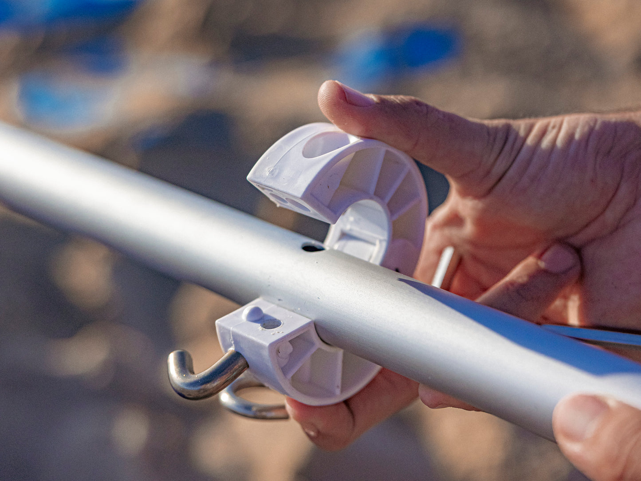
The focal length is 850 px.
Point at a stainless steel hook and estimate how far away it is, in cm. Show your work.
Pixel: (204, 378)
Edges: (169, 378), (249, 366)
Span in the image = √((249 - 169)² + (378 - 366)²) = 81 px
Real span ≈ 2.8 cm
Depth = focal length × real span / span in the image = 850 × 2.8 / 81 = 29.4 cm
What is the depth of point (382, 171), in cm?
34.1
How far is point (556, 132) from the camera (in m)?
0.390
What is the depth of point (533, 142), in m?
0.390
